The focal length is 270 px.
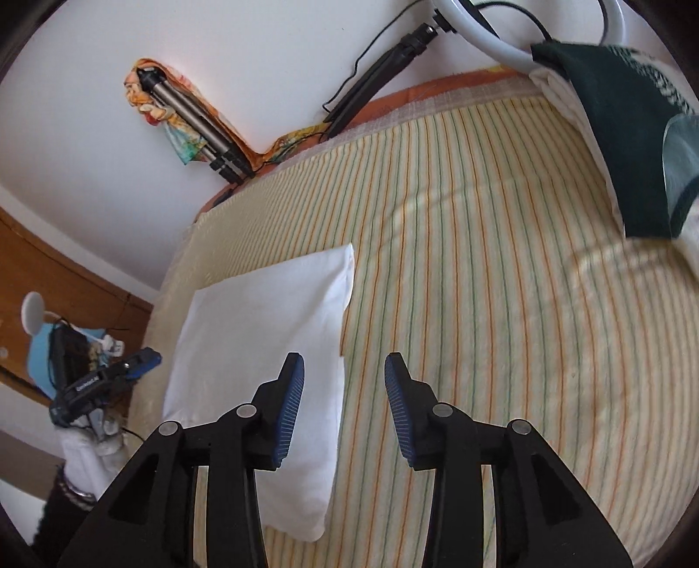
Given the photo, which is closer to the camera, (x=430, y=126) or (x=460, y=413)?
(x=460, y=413)

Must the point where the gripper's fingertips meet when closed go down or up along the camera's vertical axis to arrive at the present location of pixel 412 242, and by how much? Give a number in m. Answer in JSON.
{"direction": "up", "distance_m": 0.068}

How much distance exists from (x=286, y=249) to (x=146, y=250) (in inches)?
43.23

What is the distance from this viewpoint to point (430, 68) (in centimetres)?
26.4

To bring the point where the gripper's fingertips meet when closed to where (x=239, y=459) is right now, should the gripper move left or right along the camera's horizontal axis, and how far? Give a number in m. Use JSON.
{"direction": "left", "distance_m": 0.028}

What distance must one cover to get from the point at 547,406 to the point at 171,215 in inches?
36.29

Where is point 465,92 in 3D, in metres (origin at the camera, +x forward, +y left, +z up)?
(0.220, -0.137, 0.223)

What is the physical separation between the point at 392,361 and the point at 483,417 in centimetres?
5.7

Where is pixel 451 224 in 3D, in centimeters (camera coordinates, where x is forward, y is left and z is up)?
(16.5, -7.2, 4.3)

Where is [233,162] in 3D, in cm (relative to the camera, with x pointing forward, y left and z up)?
(41.3, 19.9, 22.8)

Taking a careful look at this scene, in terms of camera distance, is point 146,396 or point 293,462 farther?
point 146,396

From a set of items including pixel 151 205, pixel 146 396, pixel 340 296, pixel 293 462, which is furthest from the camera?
pixel 151 205

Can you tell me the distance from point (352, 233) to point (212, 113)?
0.353 metres

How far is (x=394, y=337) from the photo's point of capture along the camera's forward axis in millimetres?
154

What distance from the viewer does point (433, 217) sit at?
0.176m

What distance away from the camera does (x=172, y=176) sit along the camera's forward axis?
0.528 m

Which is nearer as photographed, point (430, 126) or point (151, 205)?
point (430, 126)

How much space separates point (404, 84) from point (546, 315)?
0.362 metres

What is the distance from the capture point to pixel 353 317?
0.583ft

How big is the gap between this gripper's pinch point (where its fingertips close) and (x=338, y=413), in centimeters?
4.5

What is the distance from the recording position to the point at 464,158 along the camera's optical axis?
18.1 cm

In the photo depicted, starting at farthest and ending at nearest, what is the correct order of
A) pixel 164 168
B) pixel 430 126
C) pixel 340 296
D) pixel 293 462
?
pixel 164 168 → pixel 430 126 → pixel 340 296 → pixel 293 462

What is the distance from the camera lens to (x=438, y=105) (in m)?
0.233

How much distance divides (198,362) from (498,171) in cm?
33.6

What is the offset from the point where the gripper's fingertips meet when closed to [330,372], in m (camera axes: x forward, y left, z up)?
(0.036, 0.010, -0.016)

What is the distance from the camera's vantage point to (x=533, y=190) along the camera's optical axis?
13.6 centimetres

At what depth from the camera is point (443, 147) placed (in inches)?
7.85
